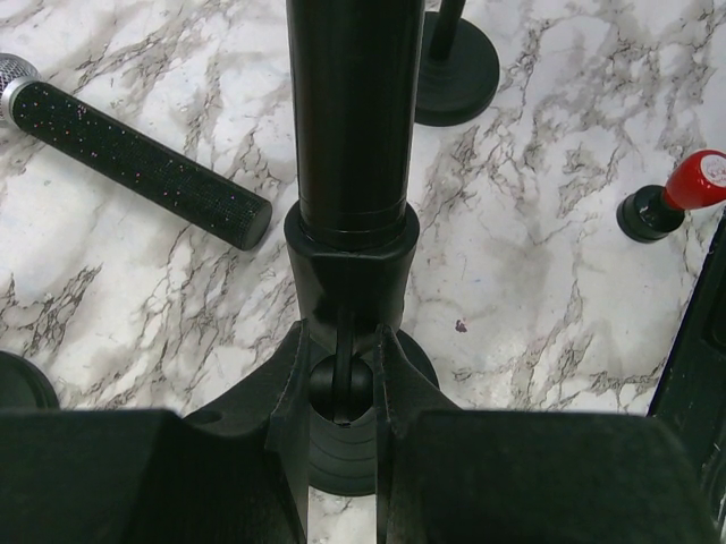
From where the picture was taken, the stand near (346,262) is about 13 cm away.
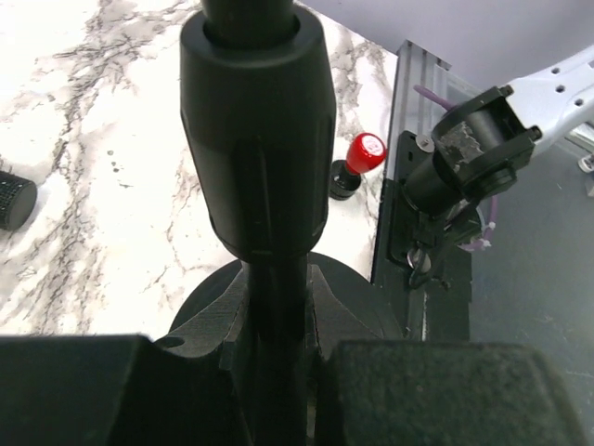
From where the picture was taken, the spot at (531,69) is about 60 cm away.
